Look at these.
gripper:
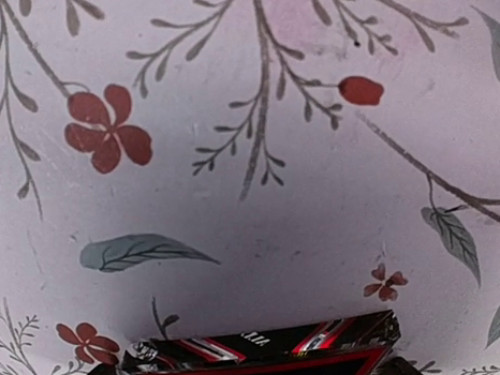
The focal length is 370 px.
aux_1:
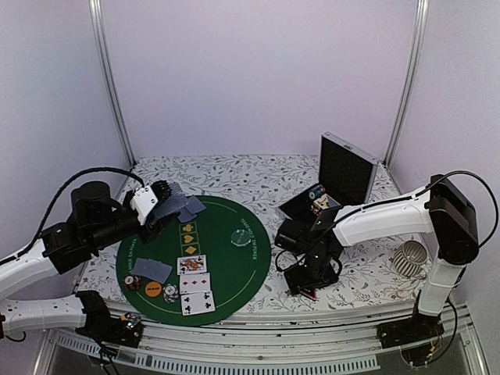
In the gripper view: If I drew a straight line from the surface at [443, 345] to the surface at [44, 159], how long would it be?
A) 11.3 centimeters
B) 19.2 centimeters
A)
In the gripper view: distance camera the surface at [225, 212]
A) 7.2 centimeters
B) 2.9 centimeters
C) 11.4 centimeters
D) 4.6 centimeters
A)
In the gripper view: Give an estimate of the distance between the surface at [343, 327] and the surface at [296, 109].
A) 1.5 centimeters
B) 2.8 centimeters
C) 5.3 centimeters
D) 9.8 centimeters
C)
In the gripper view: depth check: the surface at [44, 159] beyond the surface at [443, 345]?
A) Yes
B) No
B)
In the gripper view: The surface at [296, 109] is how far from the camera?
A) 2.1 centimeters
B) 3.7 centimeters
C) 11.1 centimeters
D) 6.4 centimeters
D)
